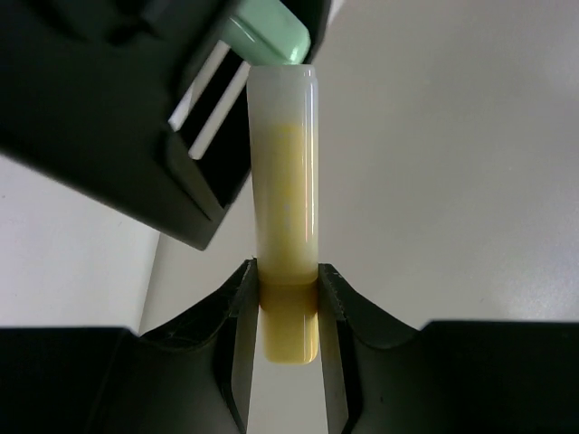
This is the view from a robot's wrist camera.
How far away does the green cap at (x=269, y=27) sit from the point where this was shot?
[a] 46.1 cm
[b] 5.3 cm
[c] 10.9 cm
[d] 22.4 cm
c

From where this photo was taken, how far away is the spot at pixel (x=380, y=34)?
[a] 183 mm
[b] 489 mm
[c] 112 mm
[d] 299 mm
d

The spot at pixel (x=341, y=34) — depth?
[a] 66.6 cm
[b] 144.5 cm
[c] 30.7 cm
c

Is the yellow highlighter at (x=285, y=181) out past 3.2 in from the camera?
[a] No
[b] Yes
b

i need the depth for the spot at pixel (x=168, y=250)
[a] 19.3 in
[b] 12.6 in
a

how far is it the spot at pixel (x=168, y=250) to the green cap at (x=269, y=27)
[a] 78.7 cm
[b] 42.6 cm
b

